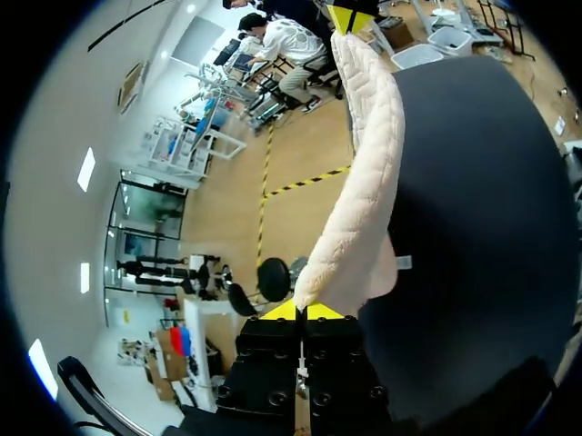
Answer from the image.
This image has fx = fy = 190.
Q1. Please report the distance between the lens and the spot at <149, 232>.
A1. around 3158 mm

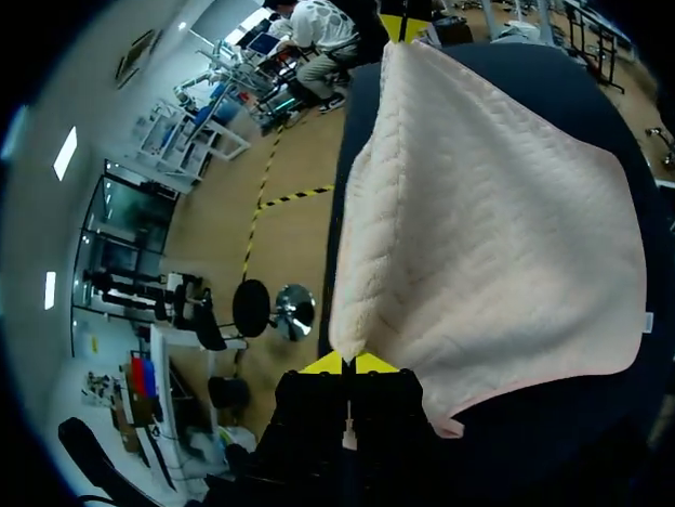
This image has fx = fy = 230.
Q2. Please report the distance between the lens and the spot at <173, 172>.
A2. around 2738 mm

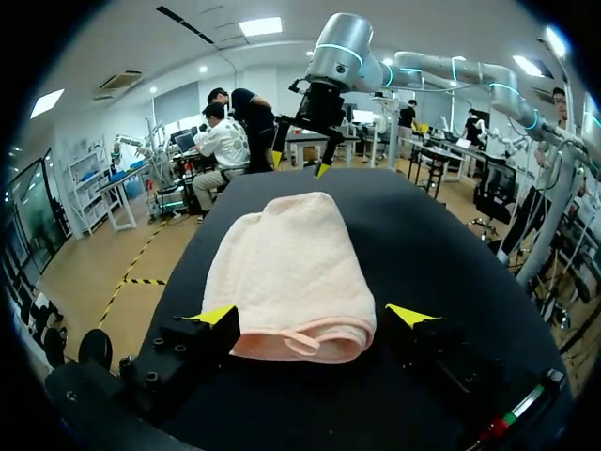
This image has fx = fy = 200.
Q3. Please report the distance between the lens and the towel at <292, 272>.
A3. around 281 mm

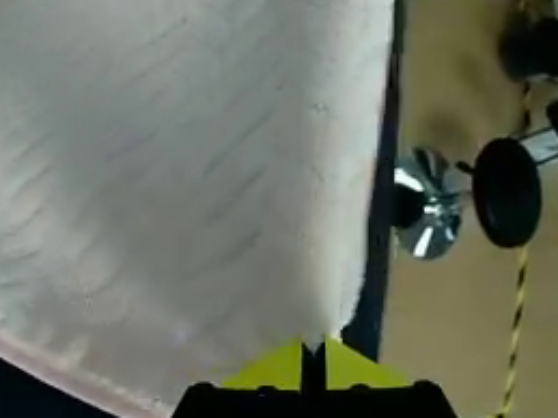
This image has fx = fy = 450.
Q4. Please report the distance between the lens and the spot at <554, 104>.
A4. around 984 mm

